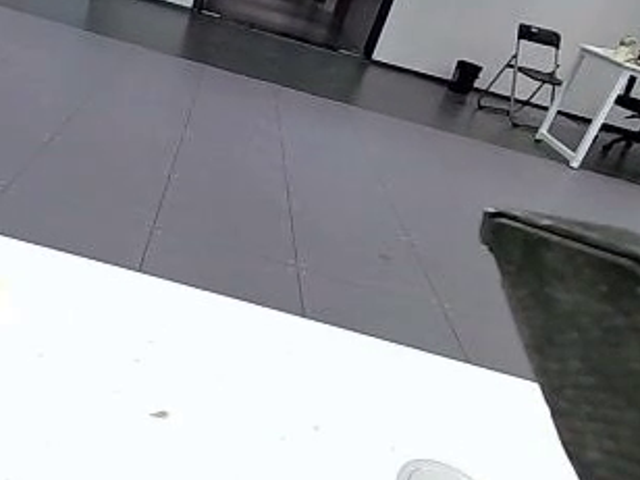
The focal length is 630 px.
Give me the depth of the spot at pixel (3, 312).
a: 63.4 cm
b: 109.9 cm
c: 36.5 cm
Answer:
c
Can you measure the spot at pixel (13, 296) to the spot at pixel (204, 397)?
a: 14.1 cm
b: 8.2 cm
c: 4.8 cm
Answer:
a
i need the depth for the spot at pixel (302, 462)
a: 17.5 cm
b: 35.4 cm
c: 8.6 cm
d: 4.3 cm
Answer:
b
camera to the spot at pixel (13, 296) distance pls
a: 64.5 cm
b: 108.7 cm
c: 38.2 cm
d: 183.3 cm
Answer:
c
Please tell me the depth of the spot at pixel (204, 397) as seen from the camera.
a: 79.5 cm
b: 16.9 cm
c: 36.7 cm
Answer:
c
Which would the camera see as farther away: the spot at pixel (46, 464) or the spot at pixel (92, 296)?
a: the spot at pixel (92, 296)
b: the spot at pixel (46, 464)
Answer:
a
